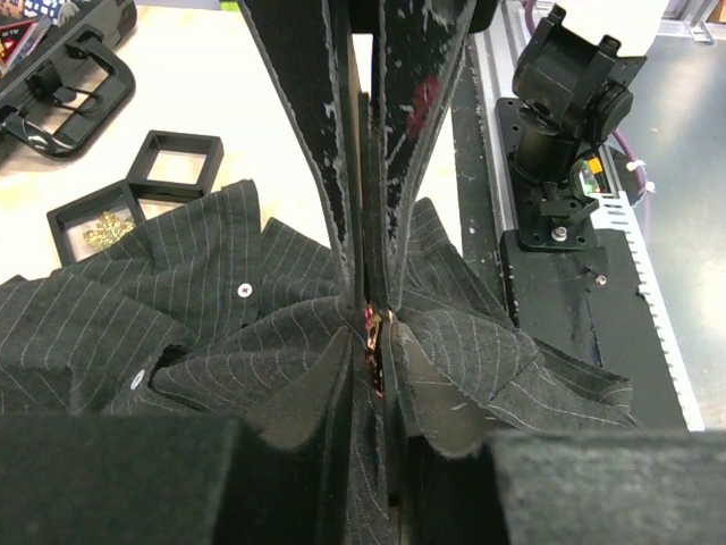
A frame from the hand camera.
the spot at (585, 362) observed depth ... 37.2 centimetres.
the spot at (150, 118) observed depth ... 50.1 centimetres.
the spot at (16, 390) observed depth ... 27.8 centimetres.
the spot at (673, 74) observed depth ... 57.8 centimetres.
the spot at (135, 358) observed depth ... 31.7 centimetres.
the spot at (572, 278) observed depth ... 41.2 centimetres.
